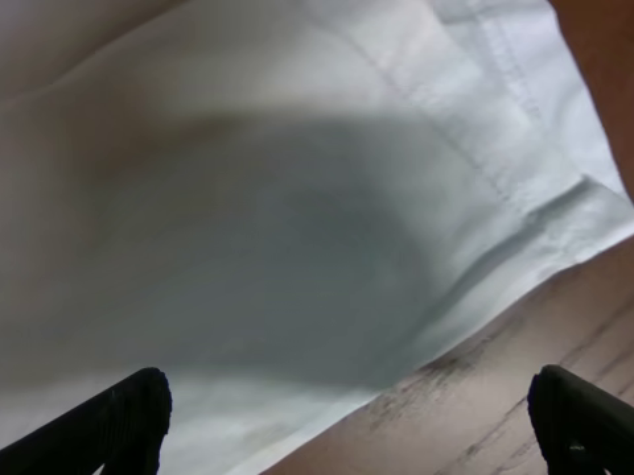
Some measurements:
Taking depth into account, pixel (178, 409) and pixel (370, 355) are 61 mm apart.
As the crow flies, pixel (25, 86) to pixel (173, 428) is 110 mm.
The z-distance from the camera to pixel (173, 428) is 135 mm.
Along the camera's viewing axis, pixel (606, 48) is 117 mm out.
